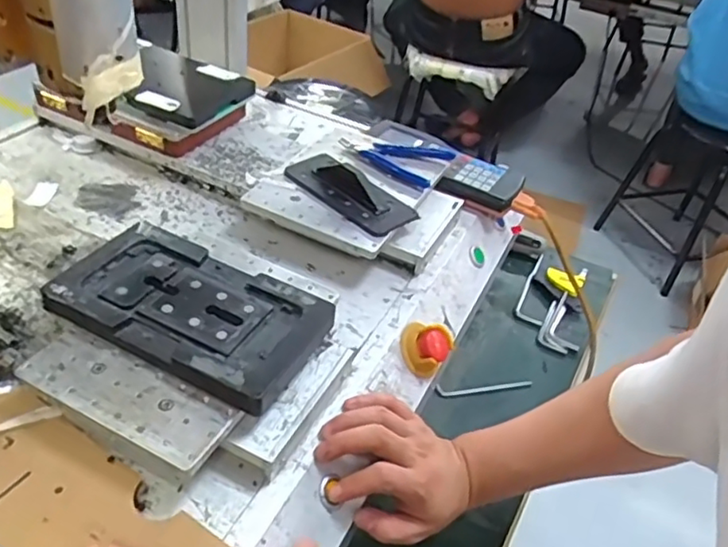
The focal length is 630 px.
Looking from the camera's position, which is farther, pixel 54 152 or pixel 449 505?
pixel 54 152

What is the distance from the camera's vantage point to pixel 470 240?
0.695 meters

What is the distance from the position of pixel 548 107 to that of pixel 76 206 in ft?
7.077

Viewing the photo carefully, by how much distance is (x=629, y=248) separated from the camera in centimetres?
204.8

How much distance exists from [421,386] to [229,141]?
1.213 feet

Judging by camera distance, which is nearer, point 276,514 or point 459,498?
point 276,514

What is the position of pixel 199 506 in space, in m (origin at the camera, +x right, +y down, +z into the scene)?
(-0.109, 0.154, 0.416)

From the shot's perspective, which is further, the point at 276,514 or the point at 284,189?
the point at 284,189

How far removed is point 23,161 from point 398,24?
148.5 cm

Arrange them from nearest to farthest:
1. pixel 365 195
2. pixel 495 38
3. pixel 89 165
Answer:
pixel 365 195 → pixel 89 165 → pixel 495 38

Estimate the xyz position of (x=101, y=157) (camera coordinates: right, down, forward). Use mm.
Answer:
(-302, -133, 722)

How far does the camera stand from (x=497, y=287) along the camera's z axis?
2.668ft

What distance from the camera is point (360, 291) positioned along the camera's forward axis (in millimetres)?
597

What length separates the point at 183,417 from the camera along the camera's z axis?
0.419m

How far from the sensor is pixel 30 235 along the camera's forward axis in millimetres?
568

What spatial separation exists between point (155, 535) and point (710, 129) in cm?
170.5

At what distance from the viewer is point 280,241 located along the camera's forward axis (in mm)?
641

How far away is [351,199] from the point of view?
0.627 metres

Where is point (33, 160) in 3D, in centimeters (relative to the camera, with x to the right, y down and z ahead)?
(-37.0, -12.6, 70.3)

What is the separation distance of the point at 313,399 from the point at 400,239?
21.9 centimetres

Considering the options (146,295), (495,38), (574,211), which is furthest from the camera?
(574,211)

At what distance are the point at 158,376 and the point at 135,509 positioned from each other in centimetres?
8.7

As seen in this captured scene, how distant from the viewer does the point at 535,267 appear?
0.849m
